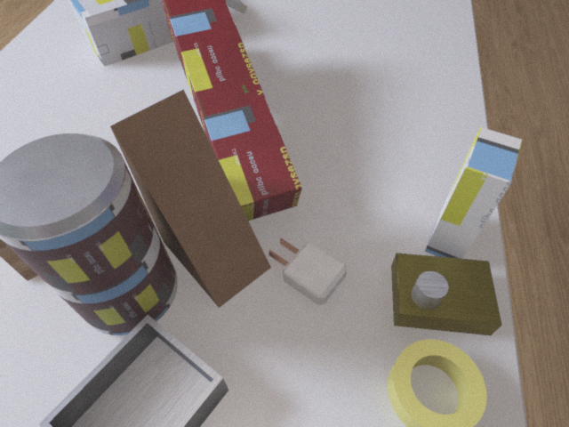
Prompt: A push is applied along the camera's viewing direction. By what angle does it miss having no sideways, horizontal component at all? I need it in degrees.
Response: roughly 37°

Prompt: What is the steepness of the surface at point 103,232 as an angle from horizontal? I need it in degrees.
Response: roughly 90°

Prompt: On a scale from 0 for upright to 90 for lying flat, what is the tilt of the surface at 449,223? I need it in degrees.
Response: roughly 0°

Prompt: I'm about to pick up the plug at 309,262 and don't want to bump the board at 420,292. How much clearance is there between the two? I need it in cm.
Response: roughly 3 cm

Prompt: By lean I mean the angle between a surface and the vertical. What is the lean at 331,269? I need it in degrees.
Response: roughly 90°

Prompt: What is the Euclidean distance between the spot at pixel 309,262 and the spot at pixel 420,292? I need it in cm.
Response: roughly 7 cm

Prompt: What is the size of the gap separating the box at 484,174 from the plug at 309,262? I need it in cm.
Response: roughly 6 cm

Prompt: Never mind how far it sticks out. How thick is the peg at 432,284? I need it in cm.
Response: roughly 2 cm

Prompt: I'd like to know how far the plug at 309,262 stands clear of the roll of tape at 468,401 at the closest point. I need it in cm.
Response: roughly 6 cm

